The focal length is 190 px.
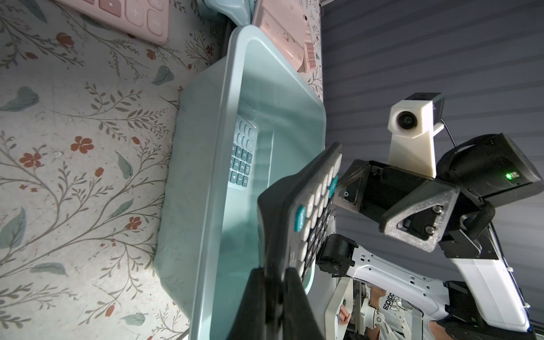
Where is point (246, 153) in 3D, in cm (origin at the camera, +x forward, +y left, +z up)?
(36.7, 4.7, 2.9)

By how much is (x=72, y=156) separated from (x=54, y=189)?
3.2cm

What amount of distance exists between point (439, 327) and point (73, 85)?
0.664 metres

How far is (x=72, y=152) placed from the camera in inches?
7.43

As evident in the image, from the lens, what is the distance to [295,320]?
62 millimetres

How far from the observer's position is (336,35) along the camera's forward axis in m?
0.701

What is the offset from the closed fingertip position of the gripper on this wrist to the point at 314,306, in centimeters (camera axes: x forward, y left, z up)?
(57.9, -15.2, -40.2)

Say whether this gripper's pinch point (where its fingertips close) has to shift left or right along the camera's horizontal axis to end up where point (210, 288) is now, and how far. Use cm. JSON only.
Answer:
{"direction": "left", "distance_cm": 4.8}

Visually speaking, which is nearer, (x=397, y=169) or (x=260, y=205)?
(x=260, y=205)

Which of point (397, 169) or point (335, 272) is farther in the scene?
point (335, 272)

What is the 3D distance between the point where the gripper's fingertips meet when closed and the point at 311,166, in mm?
69

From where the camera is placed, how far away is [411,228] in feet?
0.588

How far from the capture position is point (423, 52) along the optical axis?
1.865 ft

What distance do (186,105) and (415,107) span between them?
0.851 feet

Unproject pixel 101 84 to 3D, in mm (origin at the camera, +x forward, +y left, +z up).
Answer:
(204, 182, 85)

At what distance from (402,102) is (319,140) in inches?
5.31

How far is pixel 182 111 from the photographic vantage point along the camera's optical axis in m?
0.256

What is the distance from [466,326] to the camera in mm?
344

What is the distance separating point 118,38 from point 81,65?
5.0 cm

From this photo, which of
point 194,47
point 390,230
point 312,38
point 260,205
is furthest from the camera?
point 312,38

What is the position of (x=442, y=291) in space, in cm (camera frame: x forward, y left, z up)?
(38.3, -34.5, -23.0)

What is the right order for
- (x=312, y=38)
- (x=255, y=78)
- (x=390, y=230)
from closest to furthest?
1. (x=390, y=230)
2. (x=255, y=78)
3. (x=312, y=38)

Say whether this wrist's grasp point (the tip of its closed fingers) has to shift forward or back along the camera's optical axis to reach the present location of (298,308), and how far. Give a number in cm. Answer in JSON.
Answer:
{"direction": "back", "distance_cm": 2.9}

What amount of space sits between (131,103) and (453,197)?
0.348 metres

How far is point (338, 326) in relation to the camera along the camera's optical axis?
0.782 meters

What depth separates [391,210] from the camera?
0.551 feet
